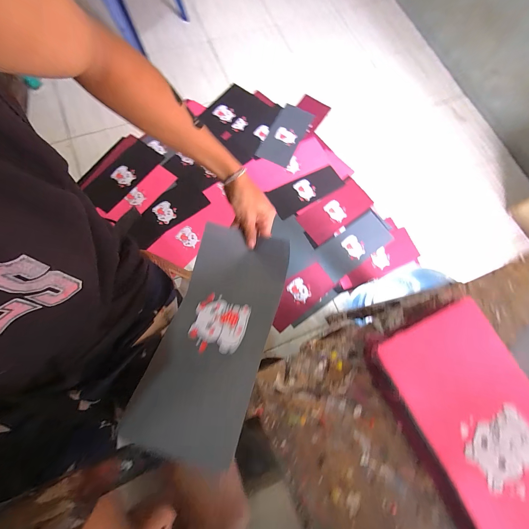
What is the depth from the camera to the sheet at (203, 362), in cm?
41.0
